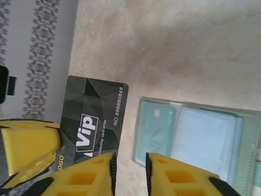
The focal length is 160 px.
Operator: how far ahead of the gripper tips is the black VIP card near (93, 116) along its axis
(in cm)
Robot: Approximately 3.3 cm.
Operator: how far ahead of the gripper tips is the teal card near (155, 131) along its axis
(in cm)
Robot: Approximately 11.6 cm.
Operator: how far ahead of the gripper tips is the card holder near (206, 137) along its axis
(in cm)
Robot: Approximately 6.8 cm.
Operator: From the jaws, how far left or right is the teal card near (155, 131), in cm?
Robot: Should be 3.5 cm to the right.
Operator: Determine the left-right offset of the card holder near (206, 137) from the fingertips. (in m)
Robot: From here, 0.081 m to the right.
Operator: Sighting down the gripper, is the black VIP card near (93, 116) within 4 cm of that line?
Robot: Yes.
